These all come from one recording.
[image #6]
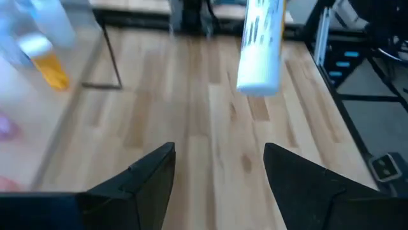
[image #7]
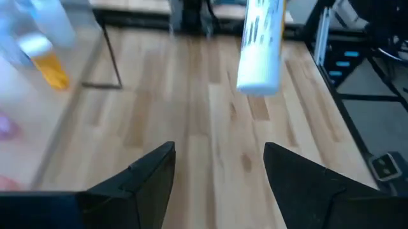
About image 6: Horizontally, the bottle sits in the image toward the left.
